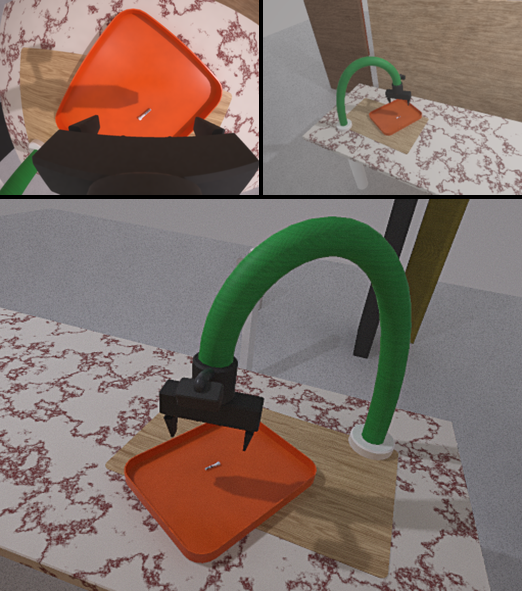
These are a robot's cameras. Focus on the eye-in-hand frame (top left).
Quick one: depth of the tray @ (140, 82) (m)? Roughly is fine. Close to 0.22 m.
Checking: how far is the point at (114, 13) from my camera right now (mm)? That's 190 mm.
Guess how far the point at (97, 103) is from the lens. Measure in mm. About 238 mm.
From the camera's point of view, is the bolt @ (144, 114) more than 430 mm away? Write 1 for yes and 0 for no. 0
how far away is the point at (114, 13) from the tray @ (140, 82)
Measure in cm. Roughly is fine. Roughly 13 cm.
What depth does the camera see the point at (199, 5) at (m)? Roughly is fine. I'd say 0.17 m.
